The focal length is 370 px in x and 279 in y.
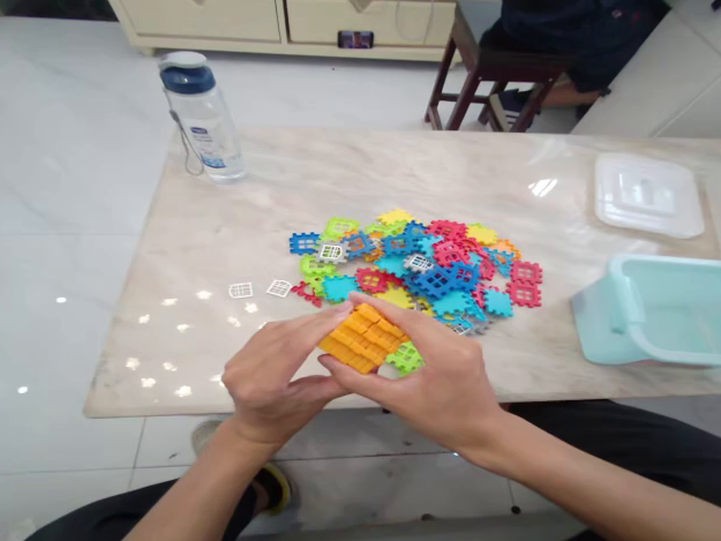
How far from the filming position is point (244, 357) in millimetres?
257

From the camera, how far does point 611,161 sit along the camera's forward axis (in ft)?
2.500

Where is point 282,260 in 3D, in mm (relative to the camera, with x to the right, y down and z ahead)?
(-119, -18, 563)

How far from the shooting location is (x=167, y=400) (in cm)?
43.3

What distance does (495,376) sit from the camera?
475 millimetres

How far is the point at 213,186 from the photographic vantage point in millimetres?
655

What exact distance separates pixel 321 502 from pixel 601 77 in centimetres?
163.5

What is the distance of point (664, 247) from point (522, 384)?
1.482ft

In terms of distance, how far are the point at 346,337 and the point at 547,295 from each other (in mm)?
436

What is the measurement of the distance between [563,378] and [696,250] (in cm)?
43.6

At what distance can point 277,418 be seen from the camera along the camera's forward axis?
9.75 inches

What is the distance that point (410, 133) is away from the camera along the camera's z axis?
792 millimetres

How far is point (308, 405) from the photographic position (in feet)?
0.844

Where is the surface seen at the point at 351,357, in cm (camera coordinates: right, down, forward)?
(-0.7, 7.9, 24.2)

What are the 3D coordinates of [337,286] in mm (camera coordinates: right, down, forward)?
(-33, 33, 526)

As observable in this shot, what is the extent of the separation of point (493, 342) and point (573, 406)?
15.7 cm

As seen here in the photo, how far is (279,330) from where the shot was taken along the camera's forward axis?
0.272 metres
